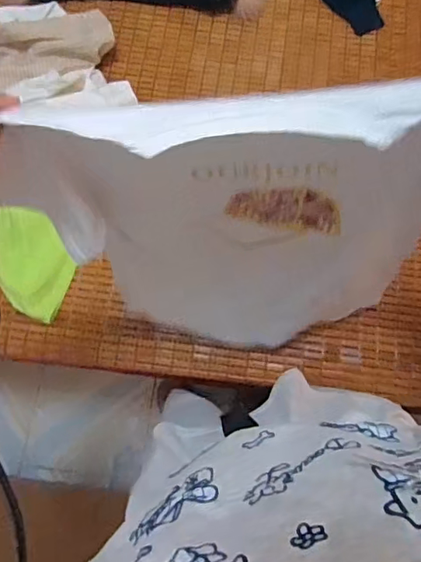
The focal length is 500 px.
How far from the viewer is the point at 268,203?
0.540 m

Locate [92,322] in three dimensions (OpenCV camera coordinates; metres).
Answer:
(-0.203, 0.066, 0.915)

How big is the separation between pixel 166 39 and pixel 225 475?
937 millimetres

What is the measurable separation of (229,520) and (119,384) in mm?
1249

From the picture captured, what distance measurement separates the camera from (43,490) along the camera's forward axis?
3.758ft

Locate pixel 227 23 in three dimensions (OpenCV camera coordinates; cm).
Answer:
(3.6, -55.4, 100.4)

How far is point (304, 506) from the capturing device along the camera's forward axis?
11.08 inches

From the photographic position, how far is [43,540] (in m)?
1.119

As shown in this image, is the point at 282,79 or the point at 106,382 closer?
the point at 282,79

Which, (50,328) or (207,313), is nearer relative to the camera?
(207,313)

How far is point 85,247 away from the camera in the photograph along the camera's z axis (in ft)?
1.790

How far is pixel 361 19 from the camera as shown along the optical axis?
3.267ft

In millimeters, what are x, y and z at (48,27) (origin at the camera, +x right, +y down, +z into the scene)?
(-319, -501, 949)

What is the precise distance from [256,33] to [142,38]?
247 mm

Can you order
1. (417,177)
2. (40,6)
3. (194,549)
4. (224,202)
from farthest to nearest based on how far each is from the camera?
(40,6) > (224,202) > (417,177) > (194,549)

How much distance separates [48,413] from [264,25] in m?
1.114

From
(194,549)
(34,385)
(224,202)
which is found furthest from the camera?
(34,385)

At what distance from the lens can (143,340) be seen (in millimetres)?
905

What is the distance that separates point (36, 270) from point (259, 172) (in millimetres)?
568

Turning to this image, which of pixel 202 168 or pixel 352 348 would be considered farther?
pixel 352 348

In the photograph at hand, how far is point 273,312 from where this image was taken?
0.775 metres

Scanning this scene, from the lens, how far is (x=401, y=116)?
35.8cm

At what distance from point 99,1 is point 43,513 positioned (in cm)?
107.8
